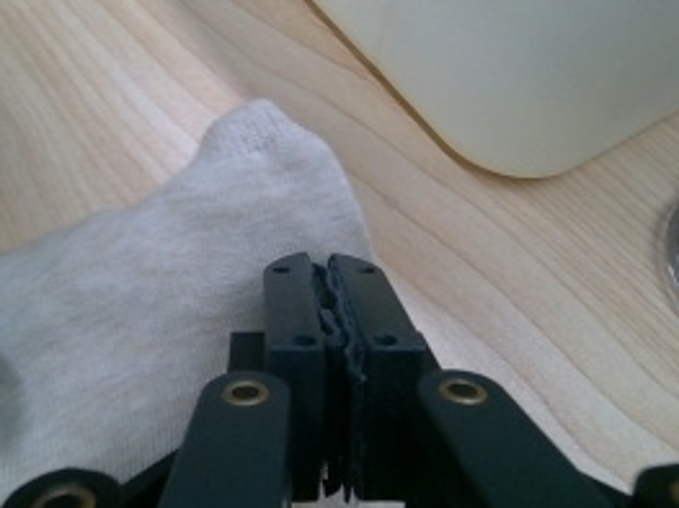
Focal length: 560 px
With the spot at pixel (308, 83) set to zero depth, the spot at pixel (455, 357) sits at -35 mm.
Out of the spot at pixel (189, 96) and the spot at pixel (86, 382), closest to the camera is the spot at pixel (86, 382).
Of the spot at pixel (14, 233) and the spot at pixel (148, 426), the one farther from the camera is the spot at pixel (14, 233).
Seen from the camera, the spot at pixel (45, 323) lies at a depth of 83 mm.
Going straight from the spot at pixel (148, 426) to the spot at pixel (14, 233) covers 67 mm.
